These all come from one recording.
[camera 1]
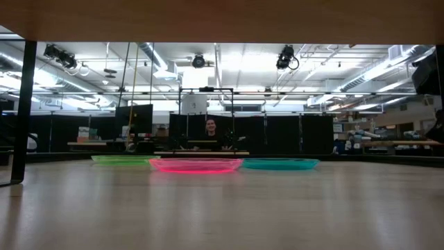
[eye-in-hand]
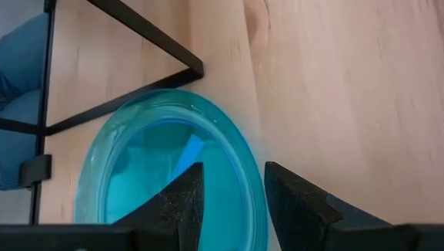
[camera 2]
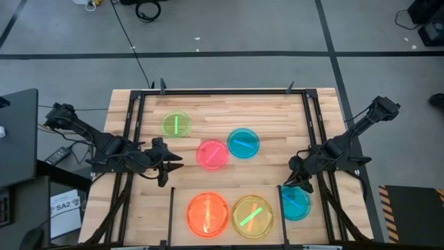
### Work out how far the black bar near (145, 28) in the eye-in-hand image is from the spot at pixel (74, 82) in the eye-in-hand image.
0.166 m

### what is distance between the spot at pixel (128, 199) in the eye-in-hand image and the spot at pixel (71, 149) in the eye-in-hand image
0.097 m

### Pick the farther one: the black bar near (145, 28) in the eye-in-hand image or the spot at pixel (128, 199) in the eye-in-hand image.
the spot at pixel (128, 199) in the eye-in-hand image

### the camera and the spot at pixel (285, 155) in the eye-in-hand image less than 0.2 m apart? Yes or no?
yes

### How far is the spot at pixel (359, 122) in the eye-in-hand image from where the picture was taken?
0.120 m

